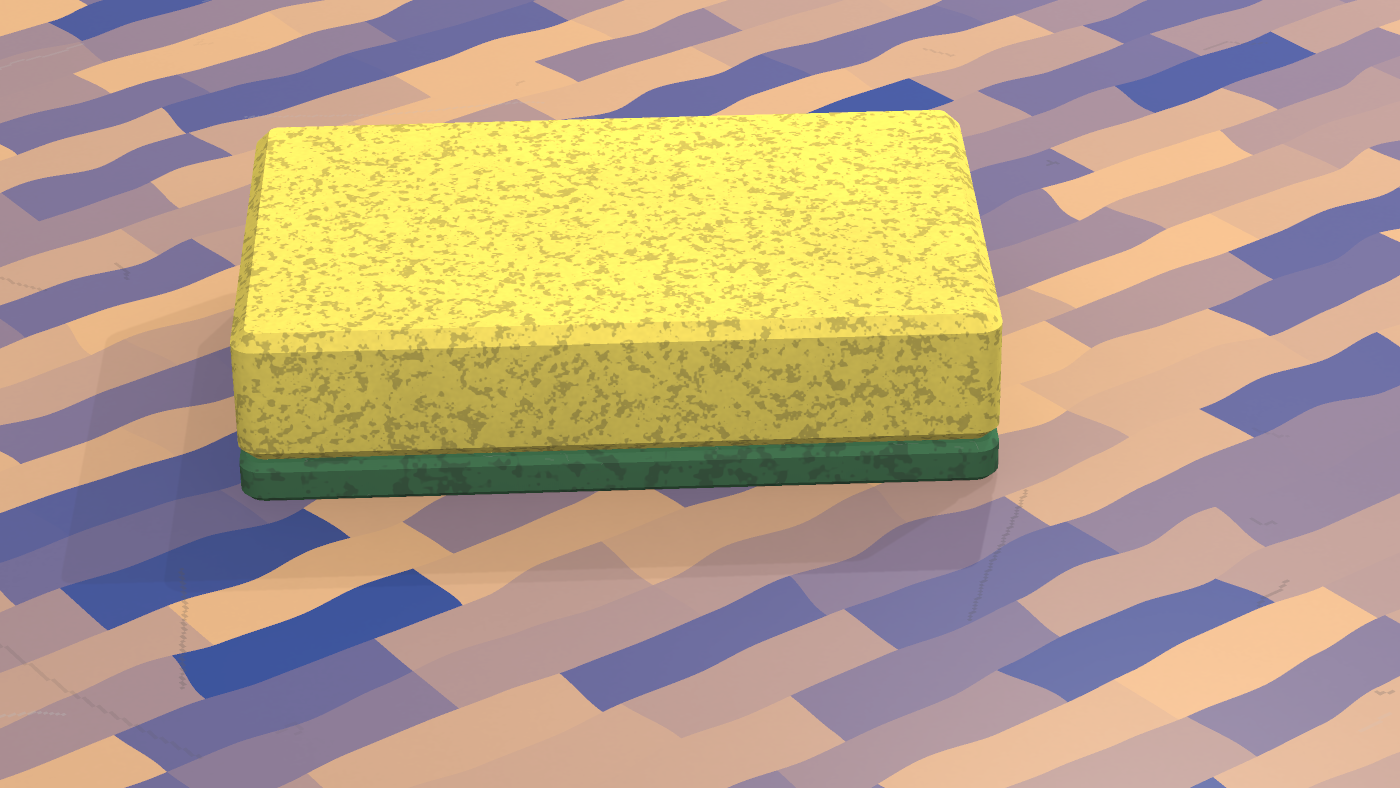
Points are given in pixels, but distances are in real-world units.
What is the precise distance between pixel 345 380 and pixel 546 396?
0.027 metres

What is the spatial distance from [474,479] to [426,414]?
12 millimetres

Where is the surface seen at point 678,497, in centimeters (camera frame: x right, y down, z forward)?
(-0.3, 1.4, 54.7)

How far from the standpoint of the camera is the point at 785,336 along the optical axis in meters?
0.537

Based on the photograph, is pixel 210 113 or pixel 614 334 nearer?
pixel 614 334

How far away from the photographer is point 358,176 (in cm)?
57.6

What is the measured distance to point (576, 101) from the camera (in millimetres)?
657

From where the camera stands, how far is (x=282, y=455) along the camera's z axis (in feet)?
1.783

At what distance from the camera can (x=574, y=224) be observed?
562 mm

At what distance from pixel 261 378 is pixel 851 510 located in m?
0.082

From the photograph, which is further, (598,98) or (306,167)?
(598,98)

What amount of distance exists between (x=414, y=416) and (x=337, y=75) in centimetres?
14.1

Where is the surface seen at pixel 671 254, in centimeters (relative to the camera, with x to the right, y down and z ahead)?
(-0.4, -1.9, 55.4)

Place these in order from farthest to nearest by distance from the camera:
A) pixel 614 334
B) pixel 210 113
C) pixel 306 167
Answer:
pixel 210 113
pixel 306 167
pixel 614 334

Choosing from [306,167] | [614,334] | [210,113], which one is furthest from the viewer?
[210,113]

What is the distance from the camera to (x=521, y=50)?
26.58 inches

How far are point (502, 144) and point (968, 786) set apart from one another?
5.65 inches

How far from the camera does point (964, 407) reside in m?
0.543

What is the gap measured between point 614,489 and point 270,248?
59 millimetres

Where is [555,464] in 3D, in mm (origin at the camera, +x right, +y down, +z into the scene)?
(-20, 10, 545)

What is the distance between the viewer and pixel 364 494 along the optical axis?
1.792ft

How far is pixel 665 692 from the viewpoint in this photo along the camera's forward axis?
0.505 m

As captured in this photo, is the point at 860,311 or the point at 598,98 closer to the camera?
the point at 860,311
